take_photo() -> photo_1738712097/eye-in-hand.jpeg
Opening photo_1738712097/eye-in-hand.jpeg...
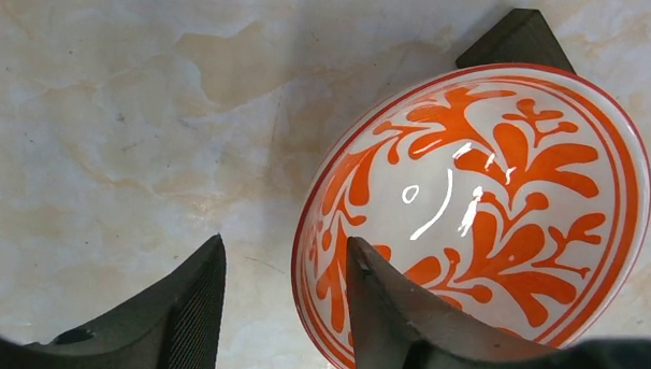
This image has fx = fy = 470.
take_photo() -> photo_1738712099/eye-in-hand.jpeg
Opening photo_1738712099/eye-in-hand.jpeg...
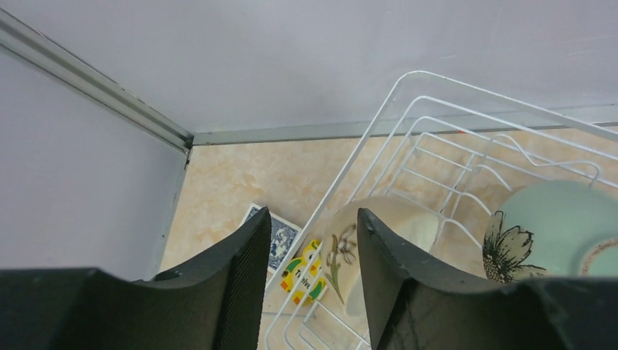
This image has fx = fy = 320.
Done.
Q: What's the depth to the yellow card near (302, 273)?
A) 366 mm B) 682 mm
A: A)
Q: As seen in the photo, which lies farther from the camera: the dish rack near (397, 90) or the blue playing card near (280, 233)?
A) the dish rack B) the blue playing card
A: B)
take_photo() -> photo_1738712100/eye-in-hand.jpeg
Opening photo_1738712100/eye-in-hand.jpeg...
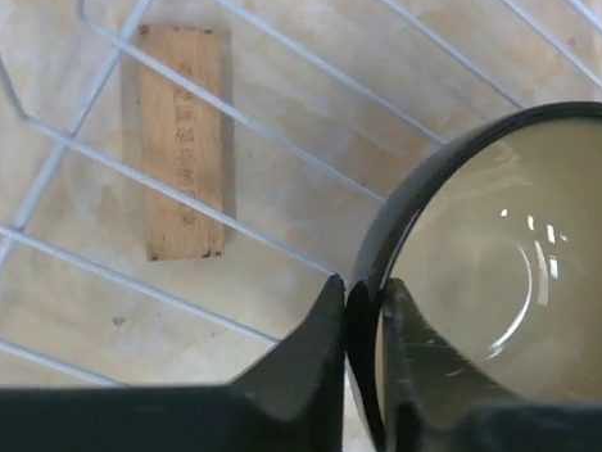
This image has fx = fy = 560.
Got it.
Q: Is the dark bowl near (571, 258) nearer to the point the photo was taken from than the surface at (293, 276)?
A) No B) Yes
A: B)
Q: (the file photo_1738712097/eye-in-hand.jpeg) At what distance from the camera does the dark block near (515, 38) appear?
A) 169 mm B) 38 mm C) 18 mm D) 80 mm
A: A)
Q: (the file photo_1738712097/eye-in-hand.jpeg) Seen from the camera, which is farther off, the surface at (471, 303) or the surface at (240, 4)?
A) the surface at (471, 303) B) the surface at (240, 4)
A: A)
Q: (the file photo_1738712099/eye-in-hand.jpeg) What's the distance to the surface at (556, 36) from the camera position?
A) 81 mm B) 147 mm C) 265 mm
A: C)
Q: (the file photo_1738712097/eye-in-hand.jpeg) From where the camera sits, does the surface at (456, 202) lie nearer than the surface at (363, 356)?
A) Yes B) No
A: B)
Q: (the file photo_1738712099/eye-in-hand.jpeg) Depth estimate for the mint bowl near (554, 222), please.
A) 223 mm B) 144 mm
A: A)
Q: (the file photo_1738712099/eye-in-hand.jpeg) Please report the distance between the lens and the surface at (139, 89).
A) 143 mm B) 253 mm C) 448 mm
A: C)
